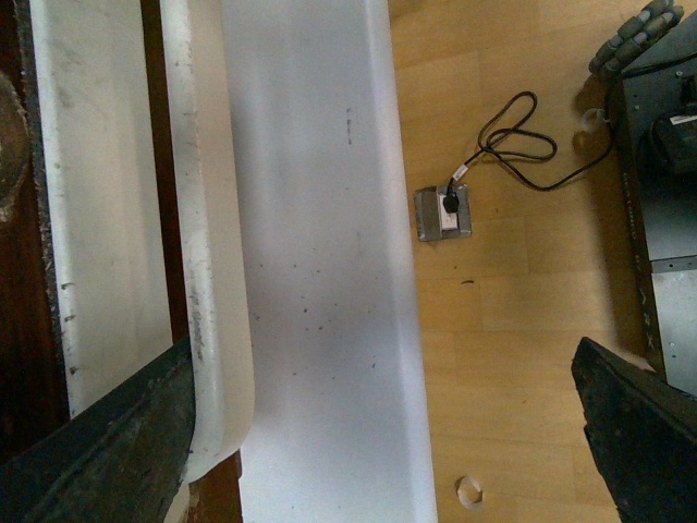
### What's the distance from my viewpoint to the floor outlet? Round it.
Approximately 0.96 metres.

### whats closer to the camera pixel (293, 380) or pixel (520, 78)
Pixel (293, 380).

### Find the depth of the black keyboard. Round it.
Can't see any black keyboard.

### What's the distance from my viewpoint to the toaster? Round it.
Not in frame.

